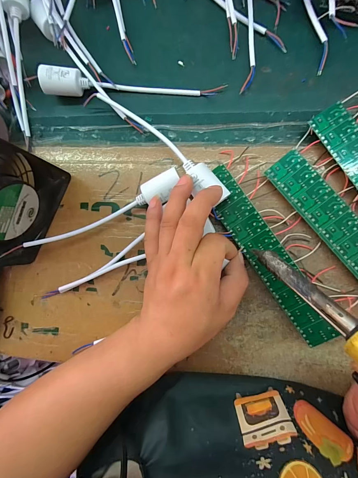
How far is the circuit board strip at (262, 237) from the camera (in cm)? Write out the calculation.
Edges: (213, 170), (332, 338)
Actual size ≈ 21.0 cm
Size in pixels = √((332 - 213)² + (338 - 170)²) = 206 px
Focal length ≈ 250 px
Distance = focal length × actual size / size in pixels = 250 × 21.0 / 206 = 25.5 cm
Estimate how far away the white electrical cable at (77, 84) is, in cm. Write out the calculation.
Edges: (36, 73), (215, 93)
Actual size ≈ 20.5 cm
Size in pixels = √((215 - 36)² + (93 - 73)²) = 180 px
Distance = focal length × actual size / size in pixels = 250 × 20.5 / 180 = 28.5 cm
